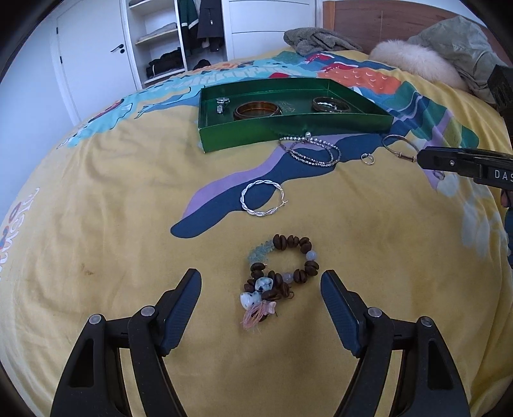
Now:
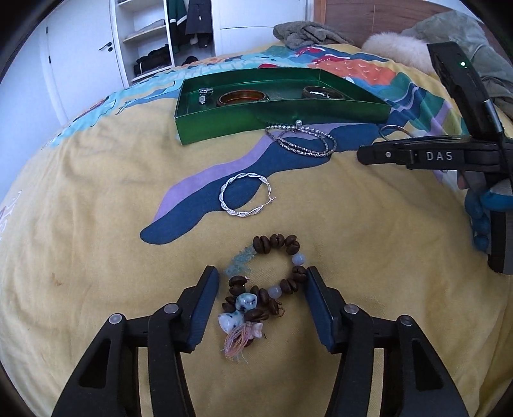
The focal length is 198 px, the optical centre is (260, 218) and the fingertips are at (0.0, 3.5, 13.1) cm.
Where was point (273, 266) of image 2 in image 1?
[288, 258]
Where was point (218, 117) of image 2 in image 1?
[236, 129]
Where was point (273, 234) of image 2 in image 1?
[290, 234]
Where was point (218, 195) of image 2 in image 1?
[239, 198]
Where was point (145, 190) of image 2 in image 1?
[173, 192]
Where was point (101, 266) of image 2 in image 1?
[133, 257]
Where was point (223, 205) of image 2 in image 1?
[243, 206]
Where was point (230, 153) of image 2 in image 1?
[248, 162]
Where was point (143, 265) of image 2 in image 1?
[174, 255]
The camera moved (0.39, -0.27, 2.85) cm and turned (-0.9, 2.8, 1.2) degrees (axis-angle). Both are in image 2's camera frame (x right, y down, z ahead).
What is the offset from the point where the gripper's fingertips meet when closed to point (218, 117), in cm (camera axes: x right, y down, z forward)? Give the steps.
Match in image 1: (236, 129)
Lens distortion: too large to triangulate
Estimated depth ≈ 18.1 cm
Right of the camera ≈ -4.4 cm
Down from the camera ≈ -10.4 cm
From the fingertips = (right, down, depth) − fingertips = (-4.4, -10.4, 18.1) − (0.0, 3.5, 13.1) = (-4.4, -13.9, 5.0) cm
Between the fingers? no
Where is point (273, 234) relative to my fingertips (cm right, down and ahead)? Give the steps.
Match in image 1: (290, 234)
Lens distortion: small
Corrected for the turn = (290, 234) rotated by (0.9, -2.8, -1.2) degrees = (280, 230)
Shift in x = 280 − 273 = 7 px, too small to triangulate
Estimated depth ≈ 12.1 cm
Right of the camera = (x − centre x) × depth ÷ focal length = (273 − 260) × 12.1 ÷ 198 = 0.8 cm
Down from the camera = (y − centre y) × depth ÷ focal length = (234 − 218) × 12.1 ÷ 198 = 1.0 cm
From the fingertips = (right, down, depth) − fingertips = (0.8, 1.0, 12.1) − (0.0, 3.5, 13.1) = (0.8, -2.5, -1.0) cm
Between the fingers? no
